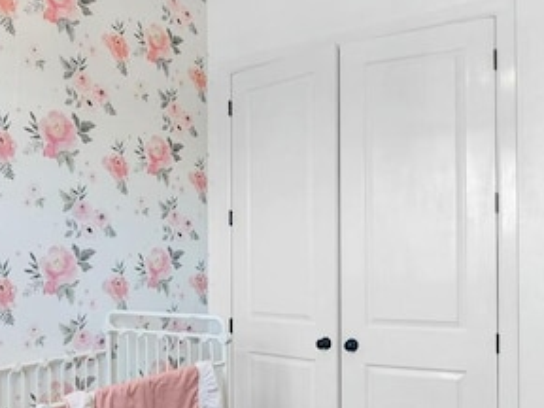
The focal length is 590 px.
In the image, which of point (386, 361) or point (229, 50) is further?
point (229, 50)

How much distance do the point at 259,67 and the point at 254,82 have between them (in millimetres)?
76

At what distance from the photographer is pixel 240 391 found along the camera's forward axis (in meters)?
2.88

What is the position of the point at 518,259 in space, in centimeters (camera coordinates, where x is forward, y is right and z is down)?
(222, 93, 21)

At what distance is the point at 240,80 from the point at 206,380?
1.63 m

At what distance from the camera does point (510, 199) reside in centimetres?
225

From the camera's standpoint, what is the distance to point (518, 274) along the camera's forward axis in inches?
87.1

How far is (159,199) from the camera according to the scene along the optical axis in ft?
9.11

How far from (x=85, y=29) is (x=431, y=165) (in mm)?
1508

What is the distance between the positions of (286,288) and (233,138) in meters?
0.80

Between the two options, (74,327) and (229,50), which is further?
(229,50)

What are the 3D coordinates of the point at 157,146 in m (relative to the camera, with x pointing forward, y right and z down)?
(2.78, -0.53, -0.26)

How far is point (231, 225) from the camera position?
118 inches

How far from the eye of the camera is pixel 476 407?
7.42 feet

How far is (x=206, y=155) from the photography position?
3.10m

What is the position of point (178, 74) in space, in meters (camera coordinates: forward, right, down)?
(2.96, -0.45, -0.62)

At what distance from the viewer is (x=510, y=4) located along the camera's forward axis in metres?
2.30

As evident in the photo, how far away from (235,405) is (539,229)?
1.65 m

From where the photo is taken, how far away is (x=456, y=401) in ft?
7.56

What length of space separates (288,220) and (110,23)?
3.76ft
